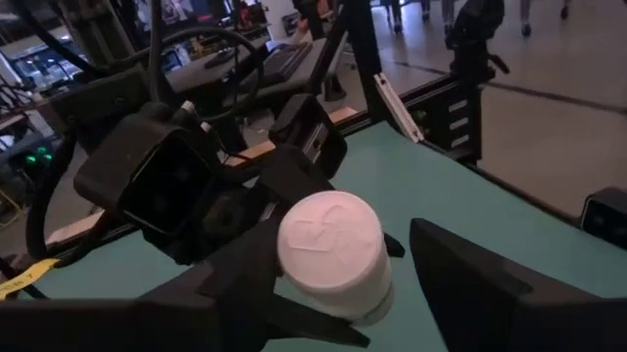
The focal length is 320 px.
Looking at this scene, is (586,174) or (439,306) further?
(586,174)

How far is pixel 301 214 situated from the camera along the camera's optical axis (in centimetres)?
10.2

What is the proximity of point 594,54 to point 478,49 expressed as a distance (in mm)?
2731

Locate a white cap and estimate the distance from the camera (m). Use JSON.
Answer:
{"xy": [329, 244], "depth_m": 0.095}

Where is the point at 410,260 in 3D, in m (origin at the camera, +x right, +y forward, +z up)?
(0.104, 0.349, -0.090)

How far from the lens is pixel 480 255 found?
75 mm

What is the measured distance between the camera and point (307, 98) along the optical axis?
0.193 meters

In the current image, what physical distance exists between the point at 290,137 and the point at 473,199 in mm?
299

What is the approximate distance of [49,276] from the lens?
53.6 cm

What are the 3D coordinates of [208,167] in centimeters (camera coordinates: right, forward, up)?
(-5.8, 17.1, 0.6)

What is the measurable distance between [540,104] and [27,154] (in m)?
4.948

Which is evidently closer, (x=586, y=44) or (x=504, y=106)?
(x=504, y=106)

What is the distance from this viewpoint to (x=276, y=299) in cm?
13.3

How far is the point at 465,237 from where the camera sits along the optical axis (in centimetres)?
35.2

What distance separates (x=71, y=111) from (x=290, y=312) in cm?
16.6

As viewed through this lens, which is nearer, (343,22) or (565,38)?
(343,22)

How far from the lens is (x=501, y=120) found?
2.137 meters

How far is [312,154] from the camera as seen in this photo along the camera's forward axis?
20.4 cm
